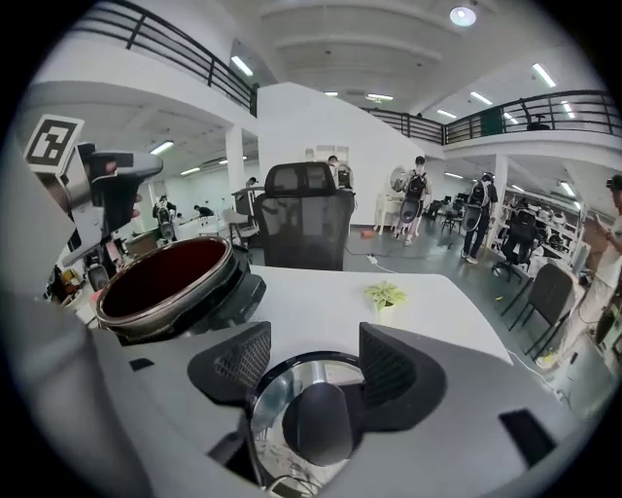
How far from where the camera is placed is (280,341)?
26.6 cm

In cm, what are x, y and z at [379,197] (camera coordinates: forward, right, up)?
(319.5, 152.2, 125.6)

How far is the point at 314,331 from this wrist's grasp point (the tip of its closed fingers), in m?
0.216

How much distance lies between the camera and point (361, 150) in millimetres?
2822

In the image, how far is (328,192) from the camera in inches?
27.01

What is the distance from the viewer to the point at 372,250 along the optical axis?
2.491 meters

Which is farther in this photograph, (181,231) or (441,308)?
(181,231)

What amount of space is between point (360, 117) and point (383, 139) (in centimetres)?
72.6

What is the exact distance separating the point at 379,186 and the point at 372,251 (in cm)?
175.2

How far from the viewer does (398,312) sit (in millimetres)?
313

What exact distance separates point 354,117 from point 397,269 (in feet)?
10.846

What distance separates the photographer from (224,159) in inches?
184.44

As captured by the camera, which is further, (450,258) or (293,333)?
(450,258)

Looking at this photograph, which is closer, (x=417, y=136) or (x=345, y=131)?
(x=345, y=131)

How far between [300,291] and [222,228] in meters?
2.384

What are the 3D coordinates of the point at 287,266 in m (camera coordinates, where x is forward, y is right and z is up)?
(0.795, -0.152, -0.087)

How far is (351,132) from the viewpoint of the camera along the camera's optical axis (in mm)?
2684

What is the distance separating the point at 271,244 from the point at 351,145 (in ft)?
10.628

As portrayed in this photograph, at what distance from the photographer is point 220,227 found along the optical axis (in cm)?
219.0

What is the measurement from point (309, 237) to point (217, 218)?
571.2 cm

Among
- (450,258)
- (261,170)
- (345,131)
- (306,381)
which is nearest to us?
(306,381)

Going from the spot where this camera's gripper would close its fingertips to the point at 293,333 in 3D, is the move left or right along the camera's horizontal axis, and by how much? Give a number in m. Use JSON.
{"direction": "left", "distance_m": 0.037}

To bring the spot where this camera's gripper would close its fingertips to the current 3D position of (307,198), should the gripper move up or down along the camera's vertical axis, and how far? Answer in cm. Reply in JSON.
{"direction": "up", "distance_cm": 31.6}

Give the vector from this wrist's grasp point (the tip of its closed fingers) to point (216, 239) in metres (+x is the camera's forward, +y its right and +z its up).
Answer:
(0.116, -0.161, 0.072)

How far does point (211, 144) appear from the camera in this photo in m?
3.364

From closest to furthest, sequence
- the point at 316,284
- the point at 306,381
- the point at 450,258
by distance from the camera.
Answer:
the point at 306,381, the point at 316,284, the point at 450,258

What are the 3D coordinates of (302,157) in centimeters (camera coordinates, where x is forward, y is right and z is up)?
(299.4, -27.5, 213.2)
